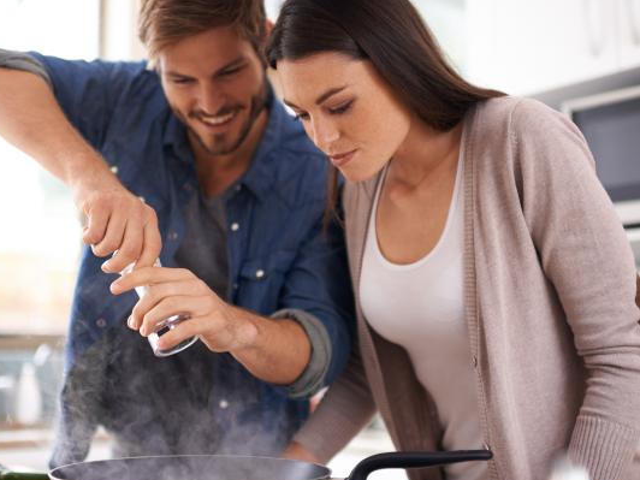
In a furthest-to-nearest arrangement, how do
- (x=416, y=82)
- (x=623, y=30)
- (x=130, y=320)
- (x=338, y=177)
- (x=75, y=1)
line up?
(x=75, y=1)
(x=623, y=30)
(x=338, y=177)
(x=416, y=82)
(x=130, y=320)

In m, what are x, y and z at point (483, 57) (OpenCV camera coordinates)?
(0.46, -0.52, 2.64)

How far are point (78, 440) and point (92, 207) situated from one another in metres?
0.61

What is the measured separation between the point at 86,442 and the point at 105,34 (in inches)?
96.0

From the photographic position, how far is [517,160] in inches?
46.3

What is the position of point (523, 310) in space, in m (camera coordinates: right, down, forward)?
(0.26, 0.09, 1.19)

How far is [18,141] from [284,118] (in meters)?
0.45

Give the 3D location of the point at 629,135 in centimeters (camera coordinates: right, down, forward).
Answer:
(75, -25, 227)

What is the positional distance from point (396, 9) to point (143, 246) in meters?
0.47

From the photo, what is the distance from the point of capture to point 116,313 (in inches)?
56.3

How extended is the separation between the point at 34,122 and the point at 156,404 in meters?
0.48

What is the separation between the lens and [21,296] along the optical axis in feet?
10.8

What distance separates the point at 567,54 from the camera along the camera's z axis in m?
2.39

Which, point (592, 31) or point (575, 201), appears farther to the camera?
point (592, 31)

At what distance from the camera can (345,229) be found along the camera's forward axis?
4.52ft

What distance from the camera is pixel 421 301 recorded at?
4.13ft

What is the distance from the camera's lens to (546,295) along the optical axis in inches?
46.9

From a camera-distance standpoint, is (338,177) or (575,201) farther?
(338,177)

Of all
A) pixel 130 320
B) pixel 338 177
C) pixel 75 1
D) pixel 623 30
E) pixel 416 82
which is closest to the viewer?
pixel 130 320

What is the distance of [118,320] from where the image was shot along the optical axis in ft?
4.69

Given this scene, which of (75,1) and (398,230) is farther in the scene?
(75,1)

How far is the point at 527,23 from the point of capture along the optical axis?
2.50 metres

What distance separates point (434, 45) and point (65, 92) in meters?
0.62
